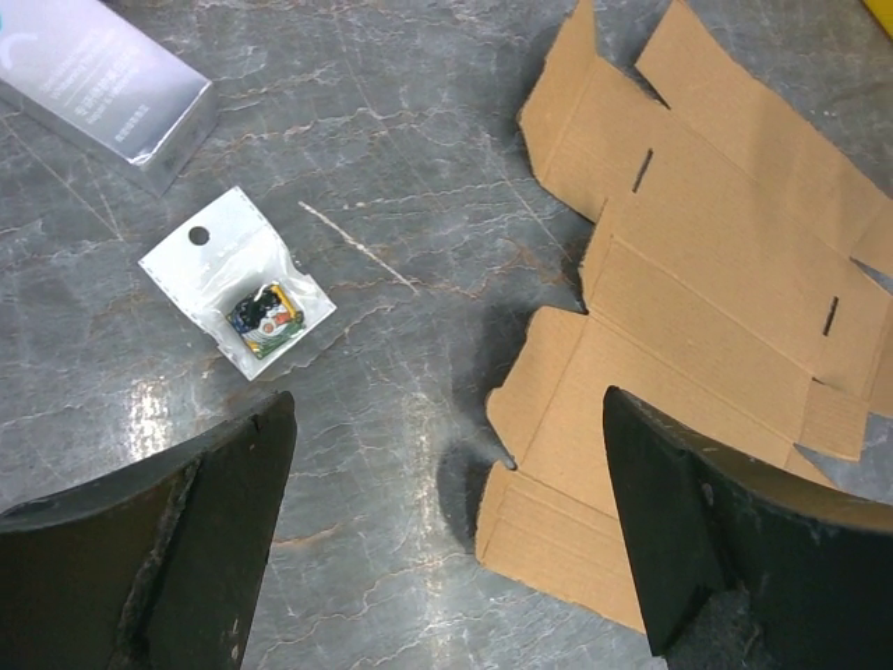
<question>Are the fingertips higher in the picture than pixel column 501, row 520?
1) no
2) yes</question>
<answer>2</answer>
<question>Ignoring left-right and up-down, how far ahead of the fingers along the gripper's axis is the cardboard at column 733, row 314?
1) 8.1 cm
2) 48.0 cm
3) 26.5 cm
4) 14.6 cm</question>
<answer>4</answer>
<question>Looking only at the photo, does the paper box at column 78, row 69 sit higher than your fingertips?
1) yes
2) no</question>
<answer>1</answer>
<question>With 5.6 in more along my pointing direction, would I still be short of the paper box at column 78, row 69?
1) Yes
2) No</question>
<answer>2</answer>
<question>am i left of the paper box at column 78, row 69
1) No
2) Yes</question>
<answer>1</answer>
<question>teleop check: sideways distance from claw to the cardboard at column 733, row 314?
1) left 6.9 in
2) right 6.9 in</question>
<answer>2</answer>
